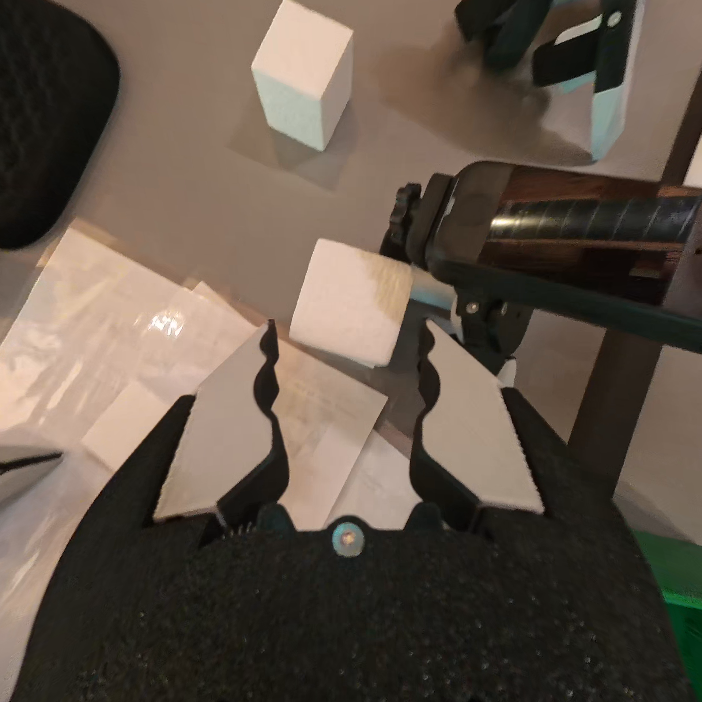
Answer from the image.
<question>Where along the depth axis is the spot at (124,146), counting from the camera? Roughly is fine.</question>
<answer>9 inches.</answer>
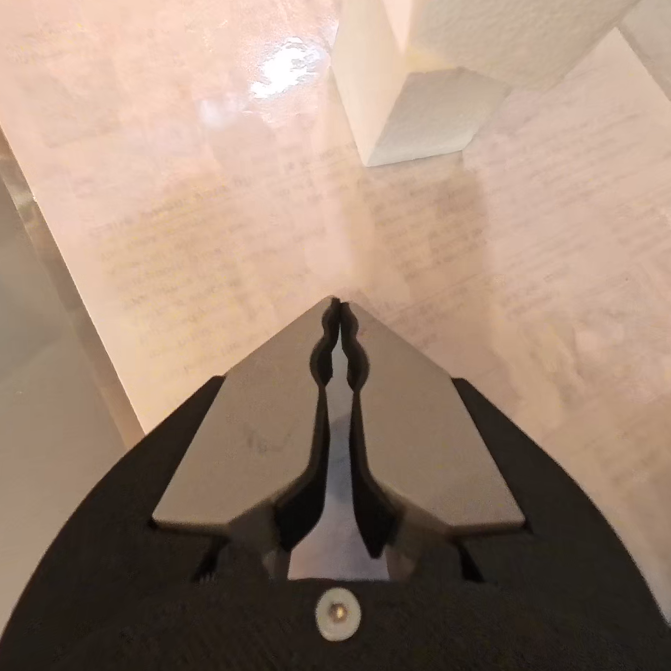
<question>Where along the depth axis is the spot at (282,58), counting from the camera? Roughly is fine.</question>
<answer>7 inches.</answer>
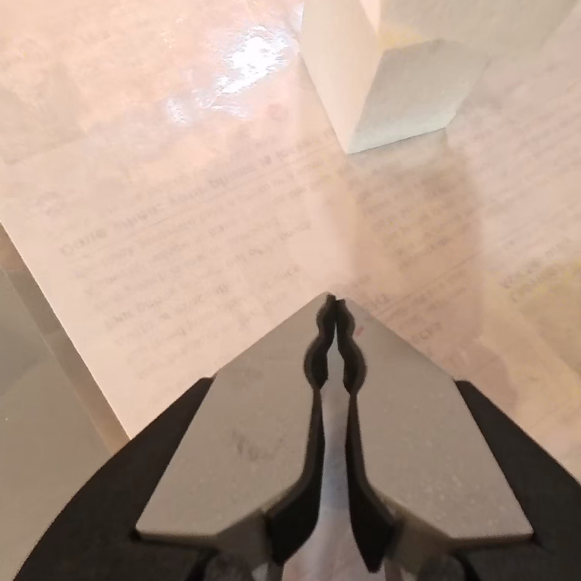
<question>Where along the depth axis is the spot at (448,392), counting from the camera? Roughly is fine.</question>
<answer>3 inches.</answer>
